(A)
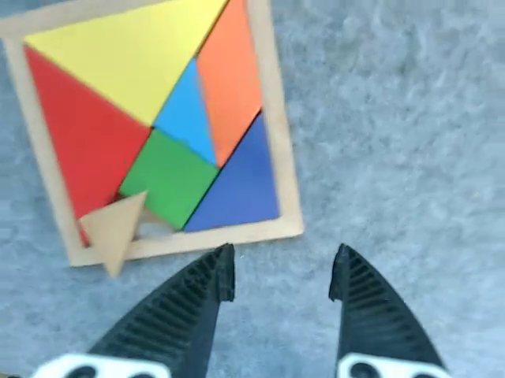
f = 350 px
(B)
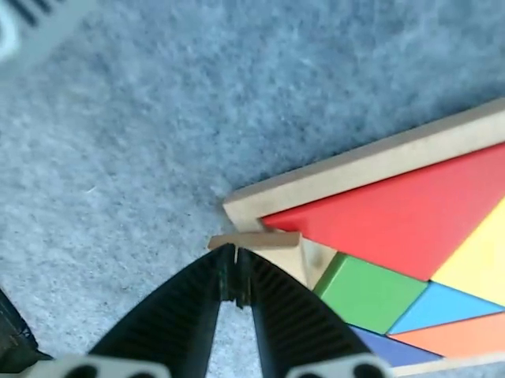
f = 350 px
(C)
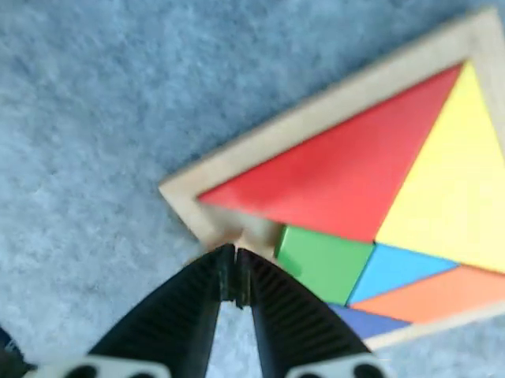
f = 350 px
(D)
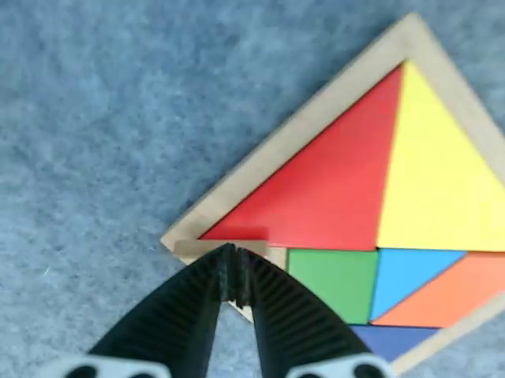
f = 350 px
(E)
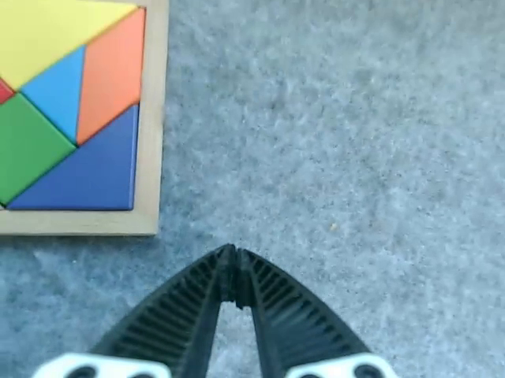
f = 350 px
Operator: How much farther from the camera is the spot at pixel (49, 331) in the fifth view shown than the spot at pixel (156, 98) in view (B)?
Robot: 0.8 inches
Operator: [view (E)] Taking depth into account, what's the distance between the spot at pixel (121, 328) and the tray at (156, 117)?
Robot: 4.0 inches
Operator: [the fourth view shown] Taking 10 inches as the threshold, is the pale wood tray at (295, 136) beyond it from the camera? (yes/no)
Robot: no
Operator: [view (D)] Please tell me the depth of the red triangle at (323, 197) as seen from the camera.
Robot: 5.2 inches
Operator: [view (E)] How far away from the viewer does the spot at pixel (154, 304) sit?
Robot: 3.6 inches
